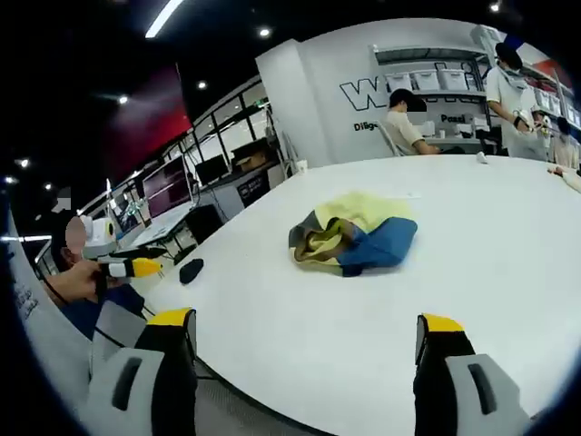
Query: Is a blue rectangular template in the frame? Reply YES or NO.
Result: NO
